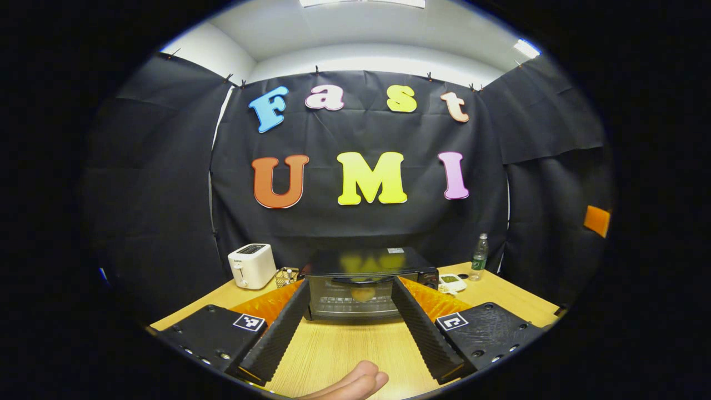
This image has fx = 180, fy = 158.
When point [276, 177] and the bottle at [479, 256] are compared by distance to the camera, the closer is the bottle at [479, 256].
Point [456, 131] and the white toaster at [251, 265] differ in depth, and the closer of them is the white toaster at [251, 265].
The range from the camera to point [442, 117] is 794 millimetres.
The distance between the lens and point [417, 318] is 80 millimetres.
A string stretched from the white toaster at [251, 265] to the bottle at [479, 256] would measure 779 millimetres.
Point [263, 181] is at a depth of 780 millimetres.
